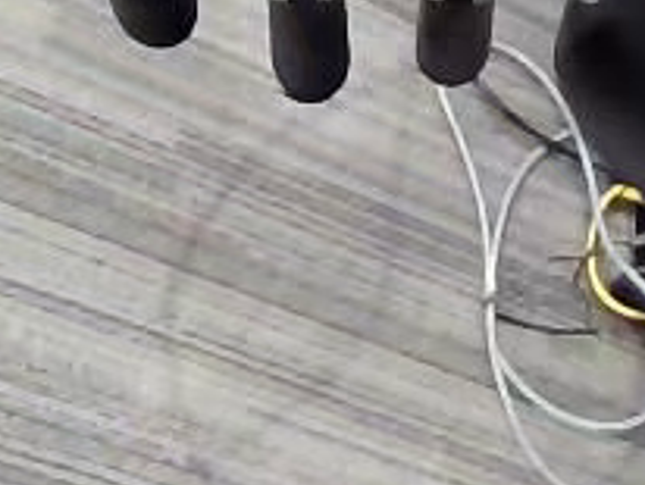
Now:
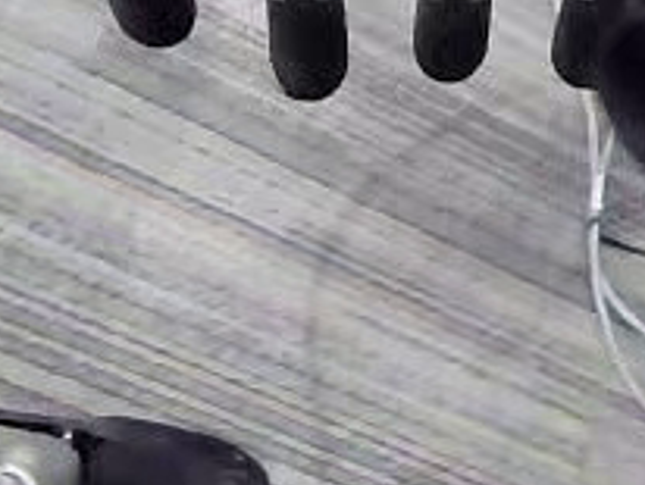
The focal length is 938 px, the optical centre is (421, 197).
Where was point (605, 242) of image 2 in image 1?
[502, 320]
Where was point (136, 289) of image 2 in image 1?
[34, 405]
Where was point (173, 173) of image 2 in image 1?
[68, 286]
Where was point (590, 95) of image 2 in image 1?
[480, 176]
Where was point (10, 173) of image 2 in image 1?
out of view
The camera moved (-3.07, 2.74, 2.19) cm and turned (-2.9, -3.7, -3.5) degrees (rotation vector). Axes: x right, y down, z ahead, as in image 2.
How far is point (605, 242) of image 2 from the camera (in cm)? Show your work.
Match in image 1: (502, 320)
Lens distortion: small
Corrected for the turn = (502, 320) rotated by (2.9, 3.7, 3.5) degrees = (557, 279)
Parallax in x = 557 − 605 = -48 px
Pixels from centre = 557 − 421 = 136 px
Depth = (focal length × move right − pixels from centre × move ahead) / parallax = (938 × (-3.07) − 136 × 2.19) / (-48) = (-2879.66 − 297.84) / (-48) = -3177.5 / (-48) = 66.2 cm
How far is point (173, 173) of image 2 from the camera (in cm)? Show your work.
Match in image 1: (68, 286)
Lens distortion: small
Corrected for the turn = (68, 286) rotated by (2.9, 3.7, 3.5) degrees = (133, 218)
Parallax in y = 218 − 173 = 45 px
Pixels from centre = 218 − 197 = 21 px
Depth = (focal length × move down − pixels from centre × move ahead) / parallax = (938 × 2.74 − 21 × 2.19) / 45 = (2570.12 − 45.99) / 45 = 2524.13 / 45 = 56.1 cm
